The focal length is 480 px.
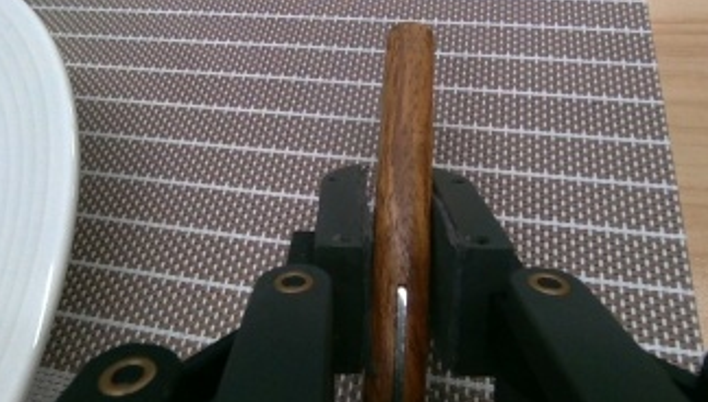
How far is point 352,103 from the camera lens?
0.132 meters

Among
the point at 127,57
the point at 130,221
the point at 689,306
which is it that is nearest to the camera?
the point at 689,306

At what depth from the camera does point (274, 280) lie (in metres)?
0.071

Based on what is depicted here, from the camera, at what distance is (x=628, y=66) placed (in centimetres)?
12.9

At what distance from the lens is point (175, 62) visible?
0.482ft

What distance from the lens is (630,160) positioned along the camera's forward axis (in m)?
0.116

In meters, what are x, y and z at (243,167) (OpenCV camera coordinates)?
(-0.030, -0.009, 0.127)

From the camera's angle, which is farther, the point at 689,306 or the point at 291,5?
the point at 291,5

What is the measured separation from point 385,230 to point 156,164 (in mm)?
77

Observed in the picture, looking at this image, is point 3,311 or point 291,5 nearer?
point 3,311

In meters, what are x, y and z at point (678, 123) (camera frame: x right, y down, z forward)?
(0.082, -0.020, 0.119)

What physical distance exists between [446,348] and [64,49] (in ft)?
0.508

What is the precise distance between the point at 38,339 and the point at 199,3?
122 millimetres

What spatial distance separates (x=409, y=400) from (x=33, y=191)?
0.264 feet

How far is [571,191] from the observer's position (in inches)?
4.49

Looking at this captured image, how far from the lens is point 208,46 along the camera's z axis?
5.84 inches

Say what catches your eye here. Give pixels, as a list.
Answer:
- wooden handle (405,138)

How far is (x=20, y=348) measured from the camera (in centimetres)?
7.6
